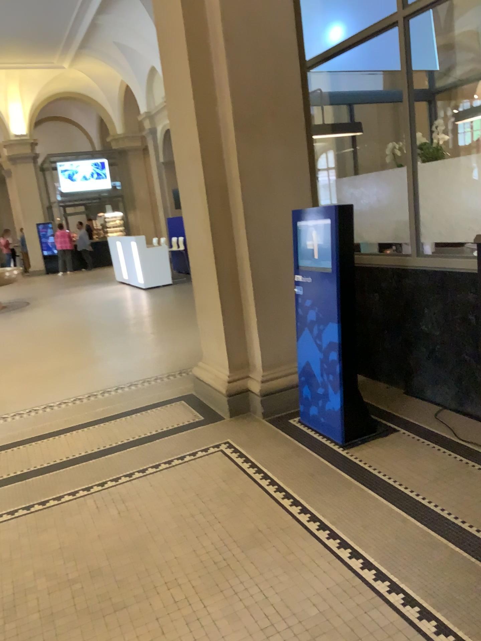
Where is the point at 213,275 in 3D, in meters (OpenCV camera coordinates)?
(-0.20, -0.31, 3.80)

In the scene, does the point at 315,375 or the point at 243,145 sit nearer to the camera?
the point at 315,375

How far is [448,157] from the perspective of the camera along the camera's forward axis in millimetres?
3277

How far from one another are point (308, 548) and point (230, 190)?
2296mm

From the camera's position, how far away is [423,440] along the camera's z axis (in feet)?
10.2

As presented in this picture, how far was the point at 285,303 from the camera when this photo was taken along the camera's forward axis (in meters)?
3.82

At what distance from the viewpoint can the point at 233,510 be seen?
2635 millimetres

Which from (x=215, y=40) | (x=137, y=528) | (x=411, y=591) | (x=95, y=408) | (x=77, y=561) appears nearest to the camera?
(x=411, y=591)

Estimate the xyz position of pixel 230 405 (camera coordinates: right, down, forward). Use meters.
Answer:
(-0.08, 0.63, 3.88)

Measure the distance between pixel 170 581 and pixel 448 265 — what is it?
7.91ft

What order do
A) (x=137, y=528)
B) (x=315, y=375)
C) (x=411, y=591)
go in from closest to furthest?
(x=411, y=591) → (x=137, y=528) → (x=315, y=375)

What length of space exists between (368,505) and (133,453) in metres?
1.58

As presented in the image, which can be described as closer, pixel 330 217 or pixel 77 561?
pixel 77 561

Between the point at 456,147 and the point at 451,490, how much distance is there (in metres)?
2.33

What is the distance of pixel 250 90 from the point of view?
3504 millimetres

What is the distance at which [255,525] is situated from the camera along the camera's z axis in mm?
2486

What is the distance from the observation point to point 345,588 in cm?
202

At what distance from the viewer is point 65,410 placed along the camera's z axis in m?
4.36

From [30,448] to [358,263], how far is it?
9.03ft

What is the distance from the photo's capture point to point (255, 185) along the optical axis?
3611 millimetres

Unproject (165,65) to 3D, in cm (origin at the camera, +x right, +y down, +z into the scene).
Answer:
(-53, -176, 371)

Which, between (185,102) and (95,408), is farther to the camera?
(95,408)

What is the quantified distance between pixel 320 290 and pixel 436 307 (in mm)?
879
